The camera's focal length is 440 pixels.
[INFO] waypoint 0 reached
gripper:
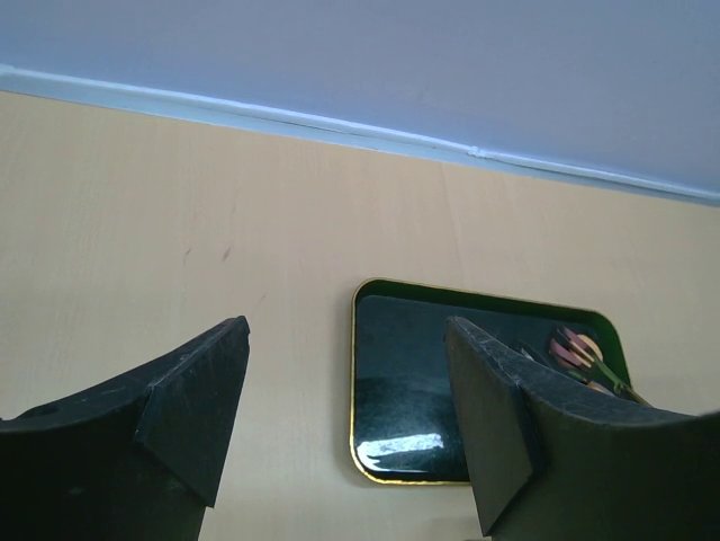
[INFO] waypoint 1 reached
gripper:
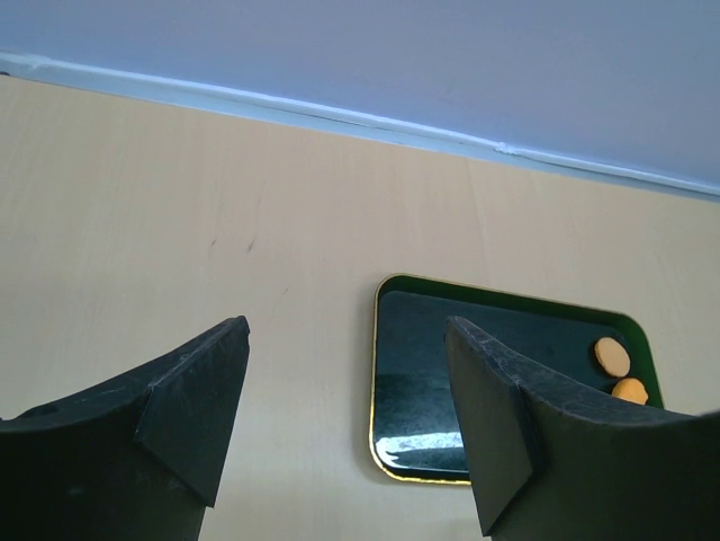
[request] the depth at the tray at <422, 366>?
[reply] 41.2 centimeters
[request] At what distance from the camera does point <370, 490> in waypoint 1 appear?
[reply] 35.5 centimeters
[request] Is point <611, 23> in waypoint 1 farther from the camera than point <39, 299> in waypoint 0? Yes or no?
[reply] yes
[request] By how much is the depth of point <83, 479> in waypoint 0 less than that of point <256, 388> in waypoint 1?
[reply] 30.2 centimeters
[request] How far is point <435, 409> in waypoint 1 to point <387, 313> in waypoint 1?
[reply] 9.8 centimeters
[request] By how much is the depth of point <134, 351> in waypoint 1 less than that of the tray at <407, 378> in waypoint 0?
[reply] 5.7 centimeters
